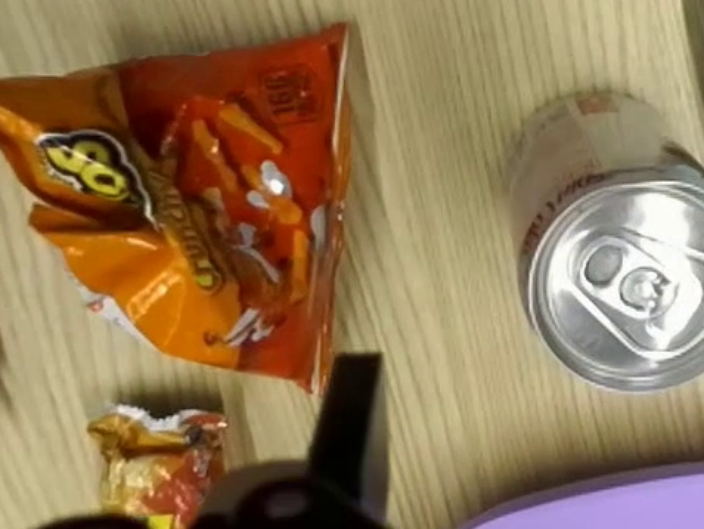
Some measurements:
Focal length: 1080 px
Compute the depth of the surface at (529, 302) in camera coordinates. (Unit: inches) 9.8 inches.
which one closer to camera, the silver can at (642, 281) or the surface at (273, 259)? The silver can at (642, 281).
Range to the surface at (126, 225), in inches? 12.0 inches.
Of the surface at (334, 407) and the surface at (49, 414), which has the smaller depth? The surface at (334, 407).
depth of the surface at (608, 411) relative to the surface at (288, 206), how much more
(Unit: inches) 2.0 inches.
